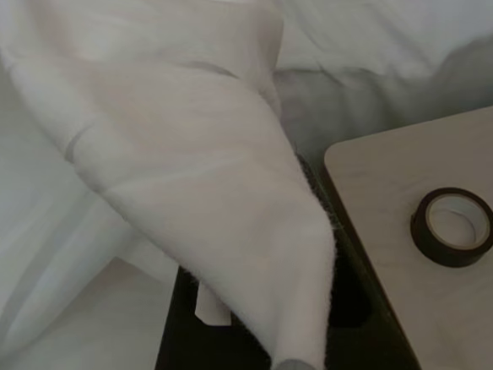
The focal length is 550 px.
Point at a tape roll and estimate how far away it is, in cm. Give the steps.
Position in the image: (454, 247)
Edges: (419, 206), (489, 248)
Span in the image = sqrt((489 - 419)**2 + (248 - 206)**2) = 82 px
Physical span ~ 5.4 cm
Depth = focal length * physical span / span in the image = 550 * 5.4 / 82 = 36.2 cm
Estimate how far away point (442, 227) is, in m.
0.396
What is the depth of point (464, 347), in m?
0.356
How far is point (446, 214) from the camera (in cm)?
40.2
